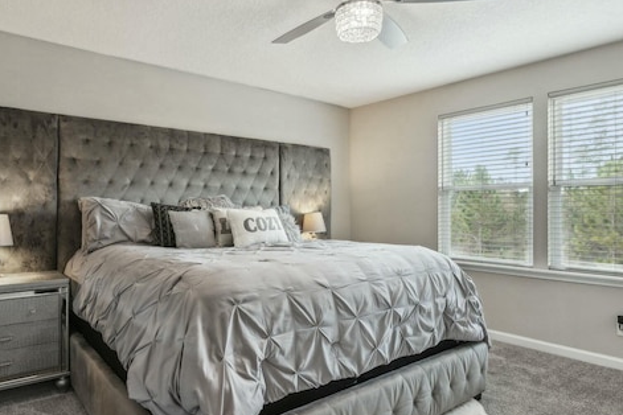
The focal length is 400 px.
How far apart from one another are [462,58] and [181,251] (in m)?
2.81

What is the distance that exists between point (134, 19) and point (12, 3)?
71 centimetres

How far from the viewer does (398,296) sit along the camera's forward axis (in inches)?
82.2

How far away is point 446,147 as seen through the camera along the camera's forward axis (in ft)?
14.1

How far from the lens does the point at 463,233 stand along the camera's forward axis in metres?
4.19

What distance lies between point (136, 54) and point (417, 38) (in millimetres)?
2243

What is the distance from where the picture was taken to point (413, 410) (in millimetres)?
2099

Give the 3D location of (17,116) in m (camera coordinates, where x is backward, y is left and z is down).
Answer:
(-2.76, 2.11, -0.65)

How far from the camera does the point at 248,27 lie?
9.25 ft

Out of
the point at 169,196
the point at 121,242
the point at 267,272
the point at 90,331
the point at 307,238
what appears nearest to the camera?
the point at 267,272

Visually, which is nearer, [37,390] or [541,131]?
[37,390]

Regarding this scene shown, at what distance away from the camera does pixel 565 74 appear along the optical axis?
3505mm

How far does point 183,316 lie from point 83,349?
1.28 metres

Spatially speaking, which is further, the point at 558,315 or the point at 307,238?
the point at 307,238

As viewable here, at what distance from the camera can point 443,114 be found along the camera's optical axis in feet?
14.0

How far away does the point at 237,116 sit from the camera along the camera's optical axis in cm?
410

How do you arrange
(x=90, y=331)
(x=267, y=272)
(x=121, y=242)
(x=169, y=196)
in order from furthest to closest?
(x=169, y=196), (x=121, y=242), (x=90, y=331), (x=267, y=272)

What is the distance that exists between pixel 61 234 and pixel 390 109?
11.9 feet

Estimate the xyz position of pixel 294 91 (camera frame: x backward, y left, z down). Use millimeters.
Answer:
(-4444, 199, -1274)

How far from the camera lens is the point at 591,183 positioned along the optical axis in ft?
11.1

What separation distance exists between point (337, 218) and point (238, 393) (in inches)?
150

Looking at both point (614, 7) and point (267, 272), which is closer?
point (267, 272)

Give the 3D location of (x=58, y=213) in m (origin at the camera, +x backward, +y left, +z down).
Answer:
(-2.93, 1.91, 0.04)
